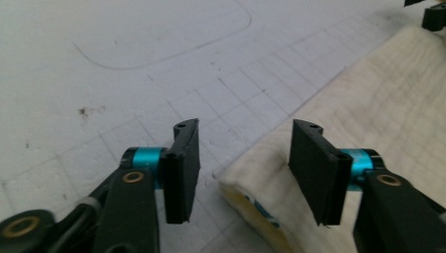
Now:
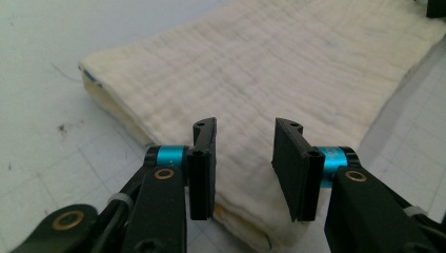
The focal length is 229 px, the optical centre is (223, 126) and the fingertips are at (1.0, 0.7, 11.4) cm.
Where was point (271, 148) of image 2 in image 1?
[289, 149]
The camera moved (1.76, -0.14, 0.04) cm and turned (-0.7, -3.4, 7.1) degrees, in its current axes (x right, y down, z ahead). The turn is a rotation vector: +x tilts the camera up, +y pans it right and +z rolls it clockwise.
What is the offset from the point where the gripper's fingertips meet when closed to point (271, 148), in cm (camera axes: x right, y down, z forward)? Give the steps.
Match in image 1: (289, 149)
Lens distortion: small
Without the rotation = (289, 149) rotated by (0.7, 3.4, -7.1) degrees = (306, 137)
Shift in x = 306 − 271 = 35 px
Pixels from centre = 306 − 223 = 83 px
Depth = (focal length × move right − pixels from centre × move ahead) ÷ shift = (229 × 1.76 − 83 × 0.04) ÷ 35 = (403.04 − 3.32) ÷ 35 = 399.72 ÷ 35 = 11.4 cm
Right of the camera = (x − centre x) × depth ÷ focal length = (271 − 223) × 11.4 ÷ 229 = 2.4 cm
Down from the camera = (y − centre y) × depth ÷ focal length = (148 − 126) × 11.4 ÷ 229 = 1.1 cm
Offset = (right, down, depth) − fingertips = (2.4, 1.1, 11.4) − (1.0, 0.7, 11.4) = (1.4, 0.4, 0.0) cm
If I closed now, would that point be between the fingertips? yes
